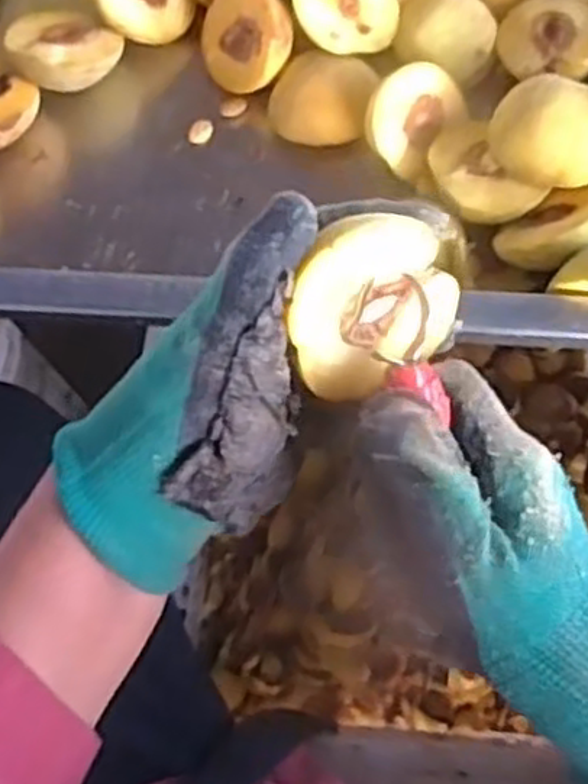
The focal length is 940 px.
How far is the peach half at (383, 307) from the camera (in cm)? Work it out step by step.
Edge pixels: (362, 210), (361, 400)
Real size ≈ 7.1 cm
Size in pixels = √((362 − 361)² + (400 − 210)²) = 190 px
Distance = focal length × real size / size in pixels = 940 × 7.1 / 190 = 35.1 cm
